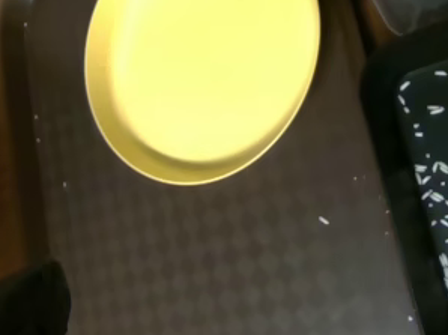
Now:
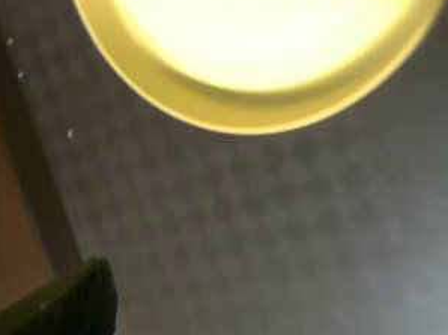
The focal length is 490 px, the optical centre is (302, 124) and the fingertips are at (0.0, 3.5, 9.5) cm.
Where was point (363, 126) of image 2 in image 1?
[256, 189]
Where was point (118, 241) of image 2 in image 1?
[83, 267]
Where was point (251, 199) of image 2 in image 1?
[182, 234]
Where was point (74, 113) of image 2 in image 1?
[70, 170]
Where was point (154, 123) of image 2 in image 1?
[125, 182]
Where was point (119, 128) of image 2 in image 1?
[100, 183]
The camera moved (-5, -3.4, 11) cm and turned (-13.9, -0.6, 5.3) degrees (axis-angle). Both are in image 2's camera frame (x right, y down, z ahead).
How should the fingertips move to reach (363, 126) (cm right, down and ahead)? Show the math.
Match in image 1: (256, 189)
Lens distortion: small
Without the rotation = (256, 189) rotated by (13.9, 0.6, -5.3) degrees = (262, 73)
Parallax in x = 262 - 363 = -101 px
Pixels from centre = 262 - 302 = -40 px
Depth = (focal length · move right - pixels from centre · move ahead) / parallax = (490 · (-5) - (-40) · 11) / (-101) = (-2450 - (-440)) / (-101) = -2010 / (-101) = 19.9 cm
Right of the camera = (x - centre x) · depth / focal length = (363 - 302) · 19.9 / 490 = 2.5 cm
Down from the camera = (y - centre y) · depth / focal length = (126 - 124) · 19.9 / 490 = 0.1 cm
From the fingertips = (right, down, depth) - fingertips = (2.5, 0.1, 19.9) - (0.0, 3.5, 9.5) = (2.5, -3.4, 10.4) cm
Between the fingers? no
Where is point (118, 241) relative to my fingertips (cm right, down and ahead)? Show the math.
Match in image 1: (83, 267)
Lens distortion: small
Without the rotation = (83, 267) rotated by (13.9, 0.6, -5.3) degrees = (107, 162)
Parallax in y = 162 - 241 = -79 px
Pixels from centre = 162 - 124 = 38 px
Depth = (focal length · move down - pixels from centre · move ahead) / parallax = (490 · (-3.4) - 38 · 11) / (-79) = (-1666 - 418) / (-79) = -2084 / (-79) = 26.4 cm
Right of the camera = (x - centre x) · depth / focal length = (118 - 302) · 26.4 / 490 = -9.9 cm
Down from the camera = (y - centre y) · depth / focal length = (241 - 124) · 26.4 / 490 = 6.3 cm
From the fingertips = (right, down, depth) - fingertips = (-9.9, 6.3, 26.4) - (0.0, 3.5, 9.5) = (-9.9, 2.8, 16.9) cm
Between the fingers? no
